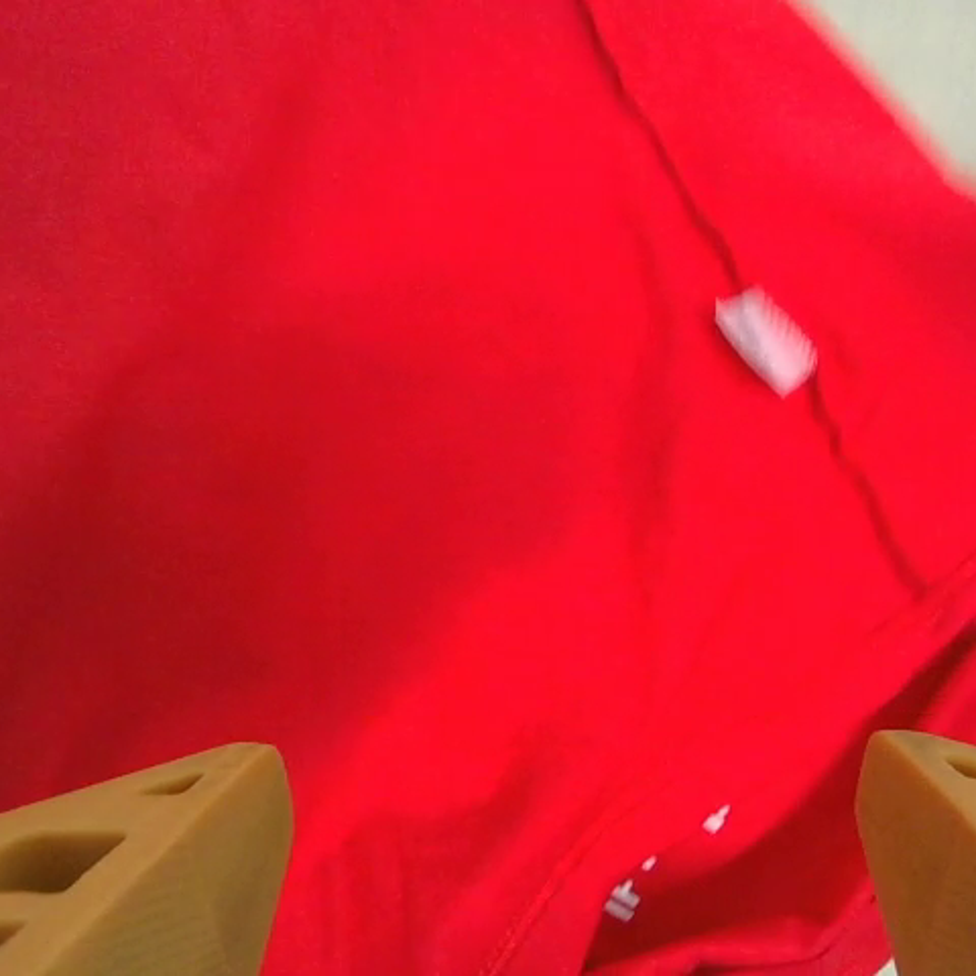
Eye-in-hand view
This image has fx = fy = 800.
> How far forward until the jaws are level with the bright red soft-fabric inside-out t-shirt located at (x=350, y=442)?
~12.1 cm
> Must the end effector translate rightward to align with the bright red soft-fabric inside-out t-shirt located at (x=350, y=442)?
no
